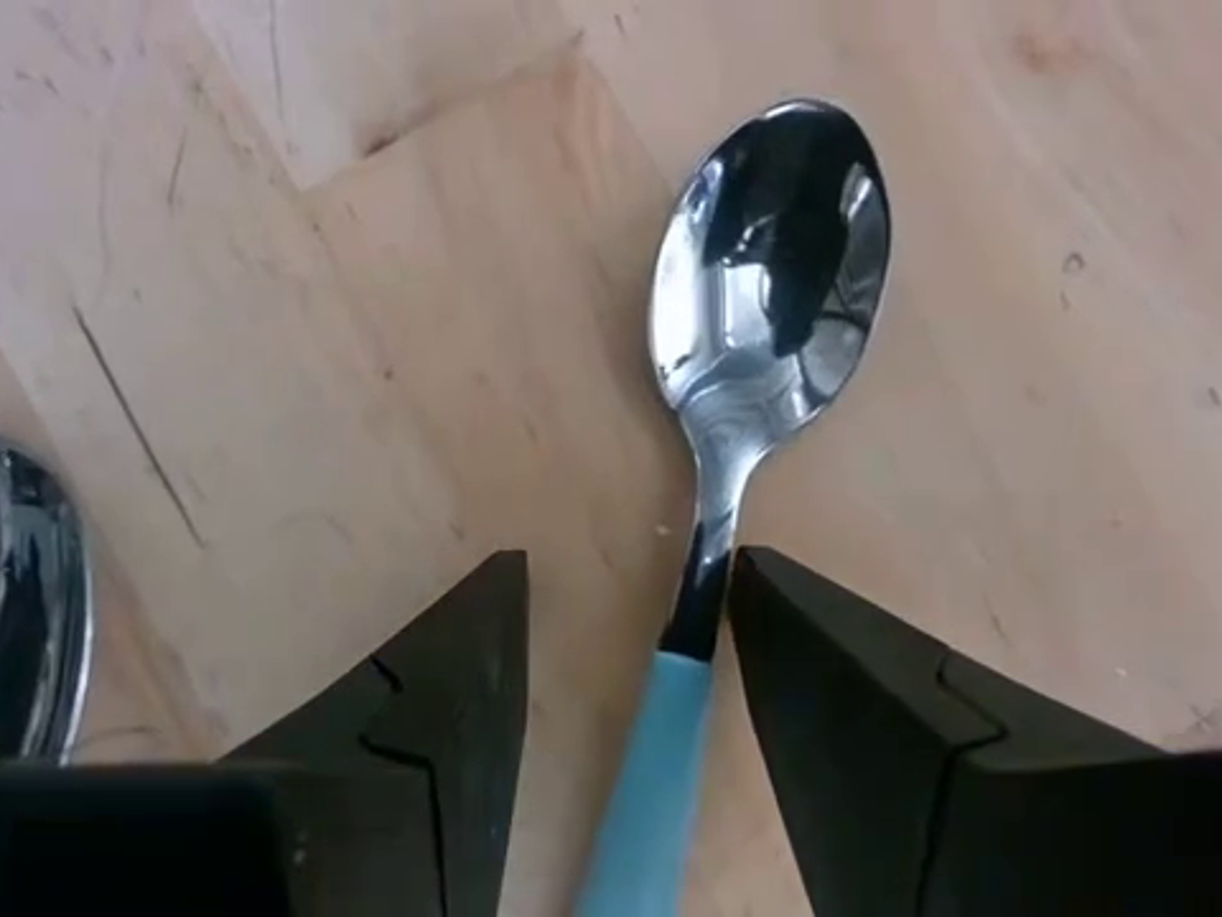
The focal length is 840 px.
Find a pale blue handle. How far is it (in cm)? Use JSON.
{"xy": [642, 841], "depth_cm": 10.1}
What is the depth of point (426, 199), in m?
0.112
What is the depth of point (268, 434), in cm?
11.1
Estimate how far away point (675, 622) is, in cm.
10.6
